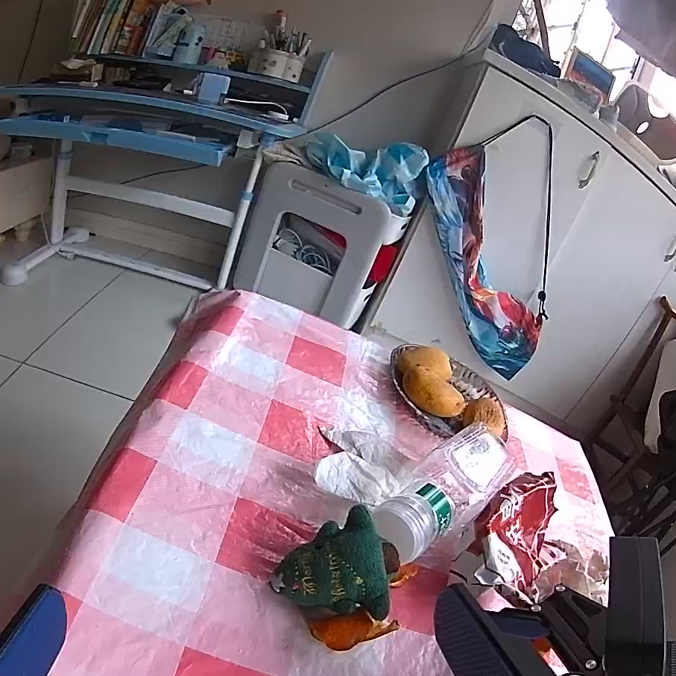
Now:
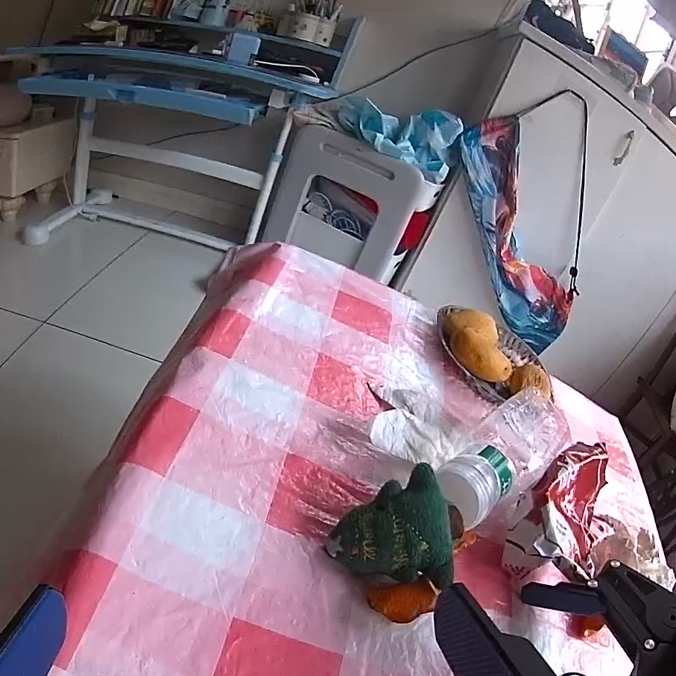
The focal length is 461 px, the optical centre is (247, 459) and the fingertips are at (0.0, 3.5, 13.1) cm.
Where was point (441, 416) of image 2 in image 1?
[389, 455]
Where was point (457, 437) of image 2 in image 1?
[404, 474]
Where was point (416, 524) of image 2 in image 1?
[351, 562]
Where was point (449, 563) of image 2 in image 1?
[384, 596]
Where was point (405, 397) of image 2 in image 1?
[354, 439]
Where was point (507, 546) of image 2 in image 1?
[451, 576]
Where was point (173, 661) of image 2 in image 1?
out of view
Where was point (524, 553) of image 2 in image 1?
[466, 582]
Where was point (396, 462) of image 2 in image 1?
[342, 501]
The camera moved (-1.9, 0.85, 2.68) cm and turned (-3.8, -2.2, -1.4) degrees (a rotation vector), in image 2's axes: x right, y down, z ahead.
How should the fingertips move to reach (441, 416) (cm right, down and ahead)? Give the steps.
In image 1: (389, 455)
Lens distortion: too large to triangulate
Estimated depth ~ 33.2 cm
Right of the camera ~ 15.0 cm
Down from the camera ~ -3.3 cm
Offset = (right, down, depth) - fingertips = (15.0, -3.3, 33.2) - (0.0, 3.5, 13.1) = (15.0, -6.8, 20.1) cm
Between the fingers? no
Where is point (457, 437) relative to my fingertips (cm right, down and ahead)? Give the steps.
In image 1: (404, 474)
Lens distortion: too large to triangulate
Estimated depth ~ 31.7 cm
Right of the camera ~ 15.7 cm
Down from the camera ~ -1.6 cm
Offset = (right, down, depth) - fingertips = (15.7, -1.6, 31.7) - (0.0, 3.5, 13.1) = (15.7, -5.1, 18.6) cm
Between the fingers? no
